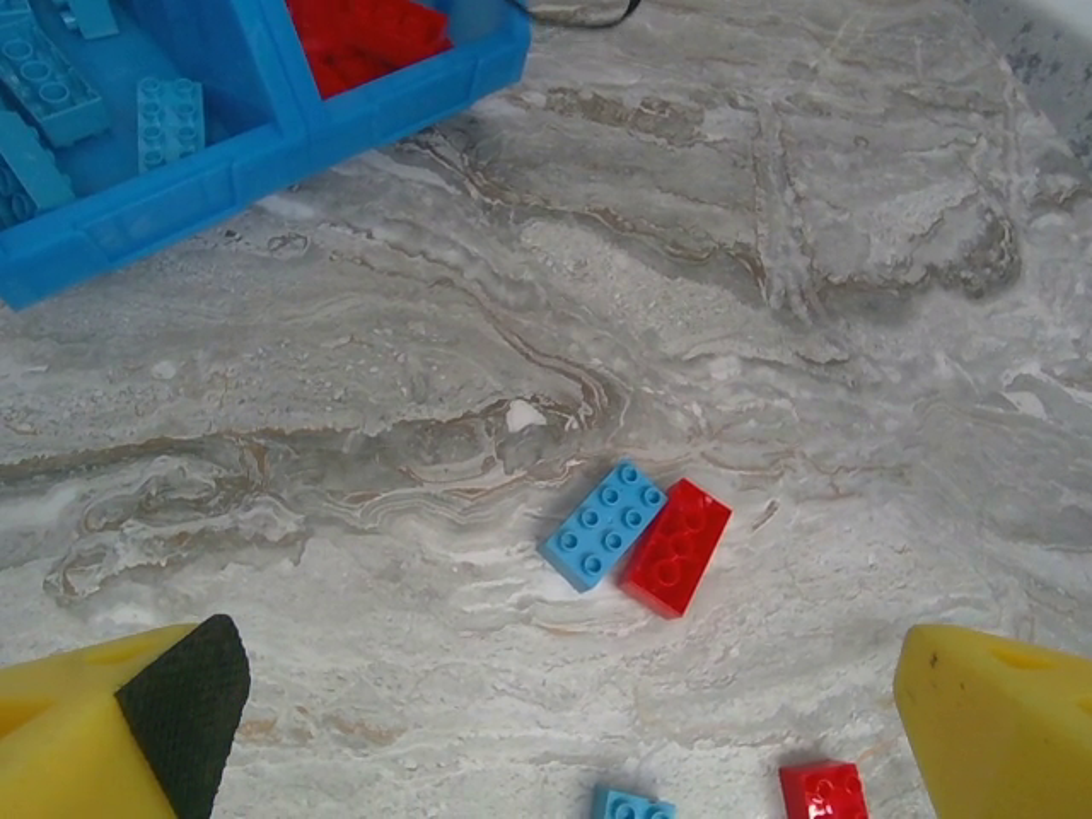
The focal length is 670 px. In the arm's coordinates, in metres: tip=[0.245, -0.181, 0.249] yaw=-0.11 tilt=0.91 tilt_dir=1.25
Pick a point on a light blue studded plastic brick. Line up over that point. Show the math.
Light blue studded plastic brick: pixel (40, 77)
Spot straight below the gripper: (428, 703)
Error right in the picture ≈ -0.221 m
Error up in the picture ≈ 0.289 m
Picture right, in the arm's axes = (cos(yaw), sin(yaw)) = (cos(-0.11), sin(-0.11)) = (0.994, -0.110)
Picture up, in the arm's axes = (-sin(yaw), cos(yaw)) = (0.110, 0.994)
Move = error right · picture right + error up · picture up = -0.221 · (0.994, -0.110) + 0.289 · (0.110, 0.994) = (-0.188, 0.312) m
Goal = tip + move = (0.245, -0.181) + (-0.188, 0.312) = (0.057, 0.131) m
Distance to move = √((-0.188)² + 0.312²) = 0.364 m
Already lined up (within 0.02 m)? 0.364 ≥ 0.02, so no
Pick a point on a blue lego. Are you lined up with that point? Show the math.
Blue lego: pixel (589, 545)
Spot straight below the gripper: (428, 703)
Error right in the picture ≈ 0.071 m
Error up in the picture ≈ 0.071 m
Picture right, in the arm's axes = (cos(yaw), sin(yaw)) = (cos(-0.11), sin(-0.11)) = (0.994, -0.110)
Picture up, in the arm's axes = (-sin(yaw), cos(yaw)) = (0.110, 0.994)
Move = error right · picture right + error up · picture up = 0.071 · (0.994, -0.110) + 0.071 · (0.110, 0.994) = (0.078, 0.063) m
Goal = tip + move = (0.245, -0.181) + (0.078, 0.063) = (0.323, -0.118) m
Distance to move = √(0.078² + 0.063²) = 0.100 m
Lined up (within 0.02 m)? 0.100 ≥ 0.02, so no
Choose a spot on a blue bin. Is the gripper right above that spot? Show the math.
Blue bin: pixel (275, 135)
Spot straight below the gripper: (428, 703)
Error right in the picture ≈ -0.099 m
Error up in the picture ≈ 0.252 m
Picture right, in the arm's axes = (cos(yaw), sin(yaw)) = (cos(-0.11), sin(-0.11)) = (0.994, -0.110)
Picture up, in the arm's axes = (-sin(yaw), cos(yaw)) = (0.110, 0.994)
Move = error right · picture right + error up · picture up = -0.099 · (0.994, -0.110) + 0.252 · (0.110, 0.994) = (-0.071, 0.261) m
Goal = tip + move = (0.245, -0.181) + (-0.071, 0.261) = (0.174, 0.080) m
Distance to move = √((-0.071)² + 0.261²) = 0.270 m
Lined up (within 0.02 m)? 0.270 ≥ 0.02, so no
